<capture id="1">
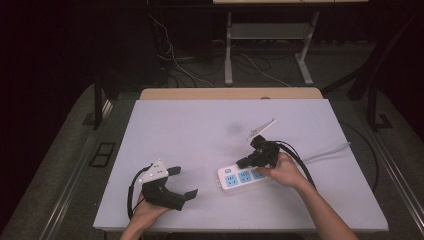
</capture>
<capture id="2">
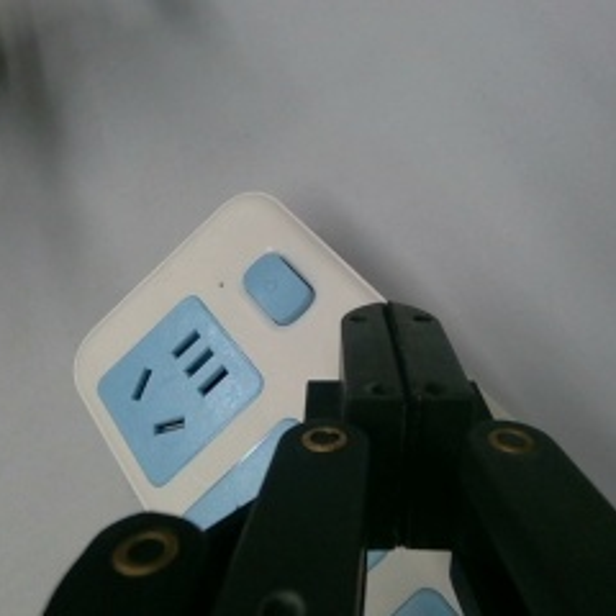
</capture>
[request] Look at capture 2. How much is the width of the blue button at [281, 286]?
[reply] The true width of the blue button at [281, 286] is 1.1 cm.
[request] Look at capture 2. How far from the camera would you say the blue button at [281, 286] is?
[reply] The distance between the lens and the blue button at [281, 286] is 12.9 cm.
